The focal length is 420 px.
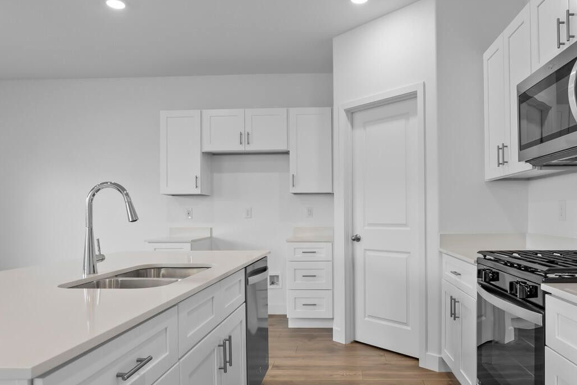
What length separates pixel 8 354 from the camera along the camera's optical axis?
791 millimetres

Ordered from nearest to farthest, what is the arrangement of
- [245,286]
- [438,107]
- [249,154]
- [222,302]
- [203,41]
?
[222,302] → [245,286] → [438,107] → [203,41] → [249,154]

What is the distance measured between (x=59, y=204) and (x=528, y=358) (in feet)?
17.3

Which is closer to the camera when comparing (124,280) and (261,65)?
(124,280)

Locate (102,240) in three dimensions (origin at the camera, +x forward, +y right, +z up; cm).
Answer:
(517, -215, -58)

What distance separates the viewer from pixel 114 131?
519 cm

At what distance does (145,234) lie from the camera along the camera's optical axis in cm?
509

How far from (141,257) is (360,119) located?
2.08 m

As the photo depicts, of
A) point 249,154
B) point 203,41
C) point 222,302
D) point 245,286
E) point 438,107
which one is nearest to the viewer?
point 222,302

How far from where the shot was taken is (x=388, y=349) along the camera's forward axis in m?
3.27

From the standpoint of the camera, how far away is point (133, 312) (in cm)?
111

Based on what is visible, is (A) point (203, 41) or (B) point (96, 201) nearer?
(A) point (203, 41)

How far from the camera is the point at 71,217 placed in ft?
17.2

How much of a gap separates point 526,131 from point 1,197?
5649 mm

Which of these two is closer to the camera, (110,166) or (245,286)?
(245,286)

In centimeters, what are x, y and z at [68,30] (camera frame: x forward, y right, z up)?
(392, -187, 138)

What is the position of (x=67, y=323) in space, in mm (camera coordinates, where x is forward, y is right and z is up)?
(1012, -504, -305)

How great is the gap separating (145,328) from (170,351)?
7.6 inches

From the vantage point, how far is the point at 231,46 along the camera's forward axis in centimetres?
417

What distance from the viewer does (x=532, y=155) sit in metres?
1.99

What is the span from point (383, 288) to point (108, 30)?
10.5 feet

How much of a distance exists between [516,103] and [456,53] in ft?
2.97

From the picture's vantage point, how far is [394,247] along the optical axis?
3258 millimetres
